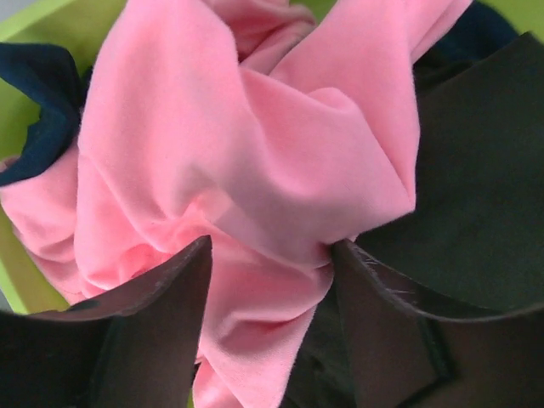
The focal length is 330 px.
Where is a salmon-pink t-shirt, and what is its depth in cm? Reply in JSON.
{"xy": [256, 153], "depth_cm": 12.1}
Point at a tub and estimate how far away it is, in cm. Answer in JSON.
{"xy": [51, 25], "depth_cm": 17.3}
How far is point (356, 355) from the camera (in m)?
0.10
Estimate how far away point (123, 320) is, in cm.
6.3
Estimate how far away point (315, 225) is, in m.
0.13
